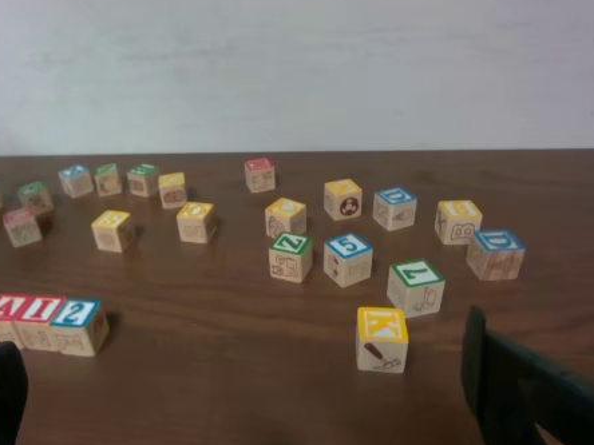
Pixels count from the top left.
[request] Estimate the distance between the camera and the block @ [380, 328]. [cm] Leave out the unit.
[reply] 28.6
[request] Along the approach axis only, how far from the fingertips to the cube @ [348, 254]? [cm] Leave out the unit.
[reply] 24.0
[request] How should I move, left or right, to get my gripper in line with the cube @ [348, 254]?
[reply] right
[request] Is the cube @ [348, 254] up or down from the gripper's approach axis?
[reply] down
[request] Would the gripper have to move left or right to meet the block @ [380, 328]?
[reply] right
